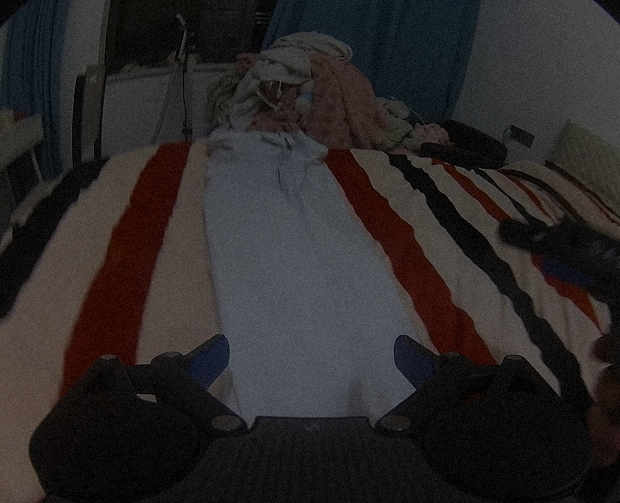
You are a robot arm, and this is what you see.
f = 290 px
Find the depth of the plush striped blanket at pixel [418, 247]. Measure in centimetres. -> Roughly 48 cm.
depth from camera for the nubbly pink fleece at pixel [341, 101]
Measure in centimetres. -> Roughly 109 cm.
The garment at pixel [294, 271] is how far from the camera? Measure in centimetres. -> Roughly 35 cm.
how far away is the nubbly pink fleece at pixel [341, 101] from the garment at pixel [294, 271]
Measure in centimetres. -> Roughly 104 cm.
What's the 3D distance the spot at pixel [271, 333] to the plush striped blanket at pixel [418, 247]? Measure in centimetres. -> Roughly 32 cm.
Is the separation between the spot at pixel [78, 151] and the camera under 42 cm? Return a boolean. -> False
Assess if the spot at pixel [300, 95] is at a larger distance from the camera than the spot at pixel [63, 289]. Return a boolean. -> True
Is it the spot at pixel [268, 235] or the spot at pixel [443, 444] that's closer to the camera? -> The spot at pixel [443, 444].
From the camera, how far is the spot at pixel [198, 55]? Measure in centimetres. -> Roughly 125 cm.
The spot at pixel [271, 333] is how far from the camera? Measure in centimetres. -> Roughly 28 cm.
